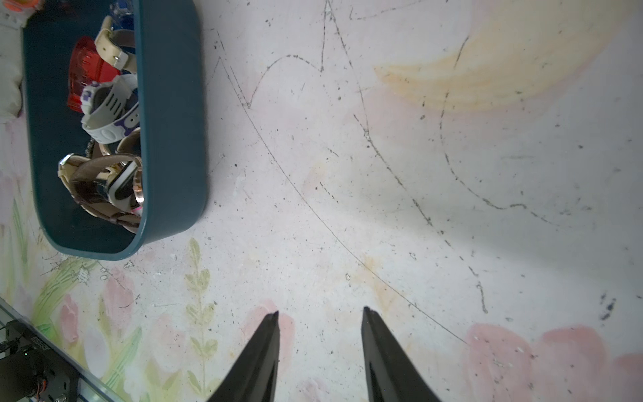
Current distance from fingertips to the teal storage box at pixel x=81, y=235, in inches? 10.5
